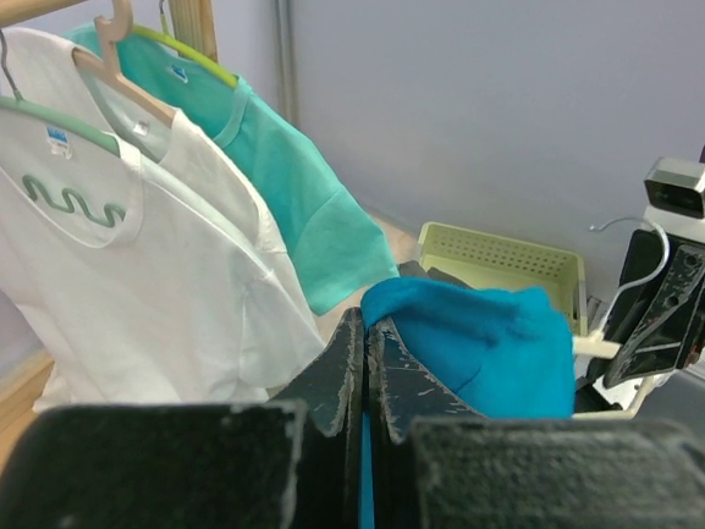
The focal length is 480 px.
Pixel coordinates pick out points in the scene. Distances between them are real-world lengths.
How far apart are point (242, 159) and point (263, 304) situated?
170 millimetres

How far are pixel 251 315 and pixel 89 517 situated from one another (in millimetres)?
418

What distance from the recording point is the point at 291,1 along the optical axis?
2.965 ft

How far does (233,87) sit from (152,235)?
0.520ft

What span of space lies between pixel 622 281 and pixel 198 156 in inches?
15.16

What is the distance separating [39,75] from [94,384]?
1.182 feet

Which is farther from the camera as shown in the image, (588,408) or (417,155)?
(417,155)

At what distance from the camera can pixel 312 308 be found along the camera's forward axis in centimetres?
57.5

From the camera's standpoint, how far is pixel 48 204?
0.465 m

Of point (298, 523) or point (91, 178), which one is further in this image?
point (91, 178)

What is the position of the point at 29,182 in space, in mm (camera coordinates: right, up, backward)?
(-305, 78, -456)

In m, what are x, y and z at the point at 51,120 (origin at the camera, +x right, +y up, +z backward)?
(-0.236, 0.113, -0.378)

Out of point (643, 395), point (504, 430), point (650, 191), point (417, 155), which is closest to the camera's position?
point (504, 430)

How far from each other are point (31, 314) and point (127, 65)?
333mm

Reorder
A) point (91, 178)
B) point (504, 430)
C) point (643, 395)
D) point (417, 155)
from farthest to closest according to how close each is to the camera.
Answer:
point (417, 155), point (643, 395), point (91, 178), point (504, 430)

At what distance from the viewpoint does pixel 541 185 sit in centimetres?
81.0

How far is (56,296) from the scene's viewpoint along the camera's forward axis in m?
0.533

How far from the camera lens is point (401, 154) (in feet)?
3.128

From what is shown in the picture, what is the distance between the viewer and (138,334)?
0.562 m

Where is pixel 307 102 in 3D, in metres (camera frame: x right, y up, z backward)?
(-0.097, 0.351, -1.030)

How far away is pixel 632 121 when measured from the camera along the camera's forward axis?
26.24 inches

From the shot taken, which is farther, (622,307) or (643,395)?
(643,395)

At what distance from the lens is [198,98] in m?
0.499
